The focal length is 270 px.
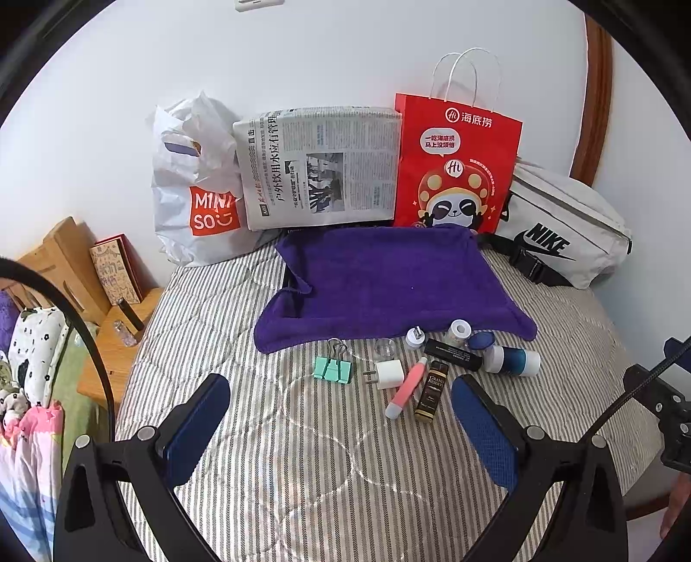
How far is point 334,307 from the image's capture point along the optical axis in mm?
379

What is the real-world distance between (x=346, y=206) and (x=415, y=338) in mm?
257

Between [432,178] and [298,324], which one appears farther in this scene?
[432,178]

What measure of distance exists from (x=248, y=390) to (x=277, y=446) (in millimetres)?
80

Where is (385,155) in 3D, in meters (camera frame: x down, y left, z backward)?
(-0.239, -0.074, -0.392)

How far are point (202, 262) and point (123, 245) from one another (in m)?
0.378

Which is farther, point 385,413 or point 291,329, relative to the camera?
point 291,329

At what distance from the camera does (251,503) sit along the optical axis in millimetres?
200

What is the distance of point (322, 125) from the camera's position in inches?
13.95

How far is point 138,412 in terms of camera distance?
25.6cm

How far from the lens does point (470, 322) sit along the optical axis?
327 millimetres

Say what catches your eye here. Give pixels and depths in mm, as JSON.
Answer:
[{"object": "purple towel tray", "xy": [388, 276], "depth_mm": 421}]

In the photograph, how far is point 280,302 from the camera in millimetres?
340

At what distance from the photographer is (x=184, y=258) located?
1.446 ft

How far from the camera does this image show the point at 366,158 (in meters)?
0.396

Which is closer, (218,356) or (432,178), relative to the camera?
(218,356)

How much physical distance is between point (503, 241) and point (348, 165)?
0.350 m

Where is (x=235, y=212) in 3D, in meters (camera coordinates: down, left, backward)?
(-0.135, 0.165, -0.376)
